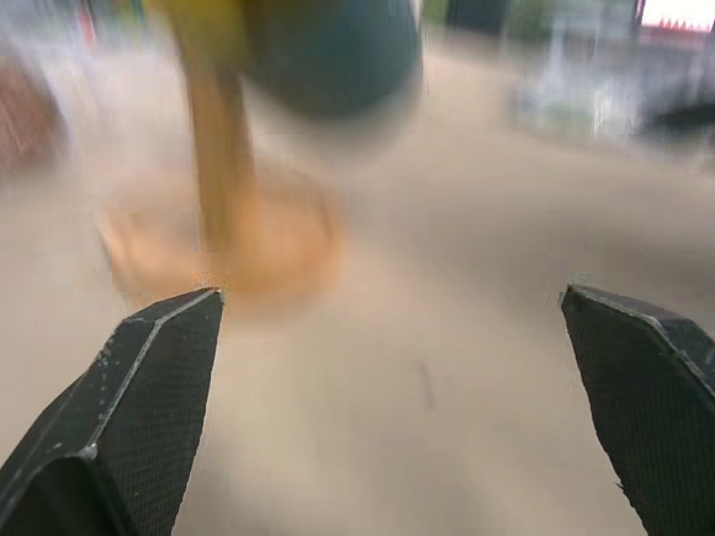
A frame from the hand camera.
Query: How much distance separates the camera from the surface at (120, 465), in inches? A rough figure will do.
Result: 2 in
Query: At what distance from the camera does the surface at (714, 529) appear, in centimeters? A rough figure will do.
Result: 6 cm
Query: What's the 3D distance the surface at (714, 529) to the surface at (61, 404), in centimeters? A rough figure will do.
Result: 8 cm
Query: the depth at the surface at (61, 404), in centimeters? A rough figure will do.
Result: 6 cm
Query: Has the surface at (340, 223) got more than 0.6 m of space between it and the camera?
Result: no
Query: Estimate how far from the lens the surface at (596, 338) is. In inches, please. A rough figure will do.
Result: 3 in
